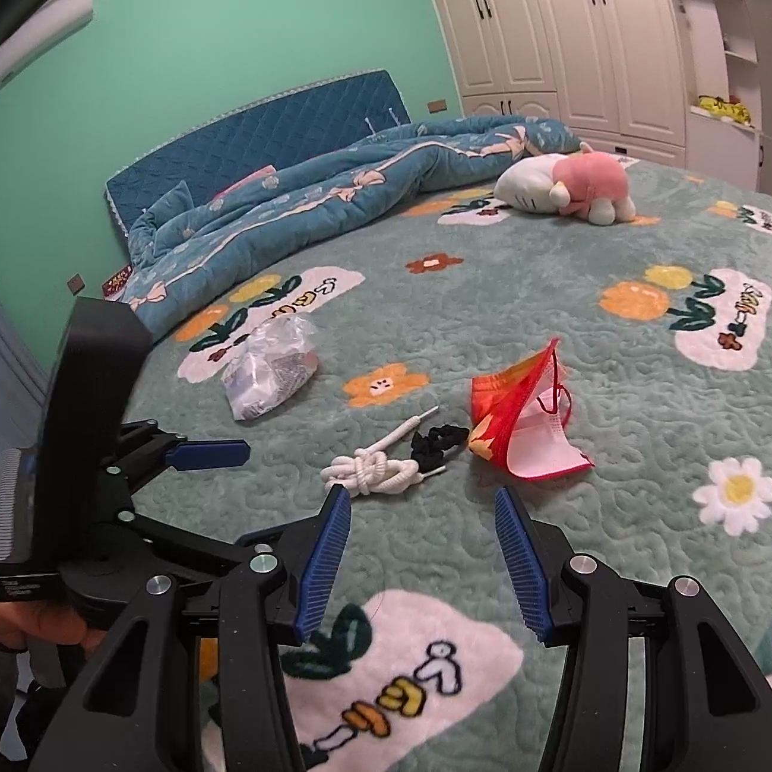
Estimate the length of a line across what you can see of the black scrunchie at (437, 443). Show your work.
Actual span ~ 3.2 cm
Edges: (433, 426), (446, 462)
Span in pixels = sqrt((446 - 433)**2 + (462 - 426)**2) = 38 px
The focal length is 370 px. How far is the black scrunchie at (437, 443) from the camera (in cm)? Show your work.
Depth = focal length * actual span / span in pixels = 370 * 3.2 / 38 = 31.2 cm
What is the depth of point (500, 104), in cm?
182.3
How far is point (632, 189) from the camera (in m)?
0.658
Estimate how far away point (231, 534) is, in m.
0.275
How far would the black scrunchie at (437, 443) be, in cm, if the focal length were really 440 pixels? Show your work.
Depth = focal length * actual span / span in pixels = 440 * 3.2 / 38 = 37.1 cm
